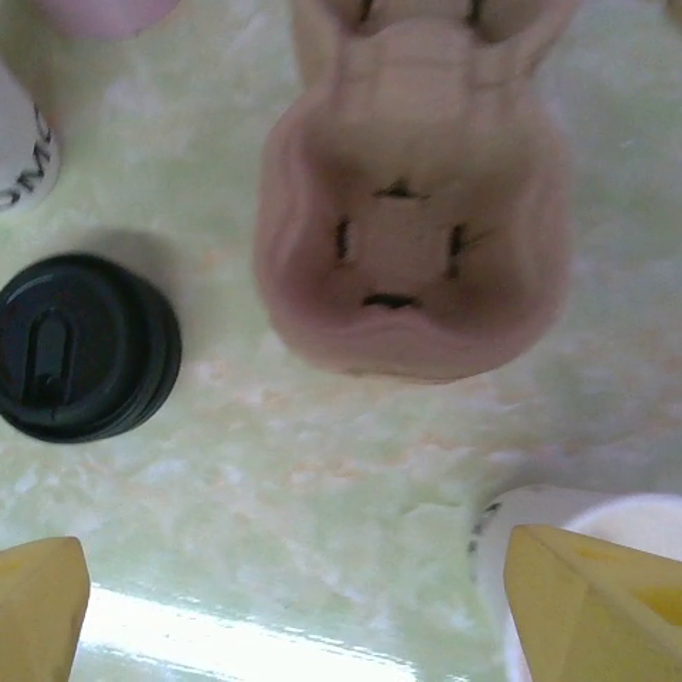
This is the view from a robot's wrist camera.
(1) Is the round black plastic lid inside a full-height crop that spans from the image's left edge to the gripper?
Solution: yes
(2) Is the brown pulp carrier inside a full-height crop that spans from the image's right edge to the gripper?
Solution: yes
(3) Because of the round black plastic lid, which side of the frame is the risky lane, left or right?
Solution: left
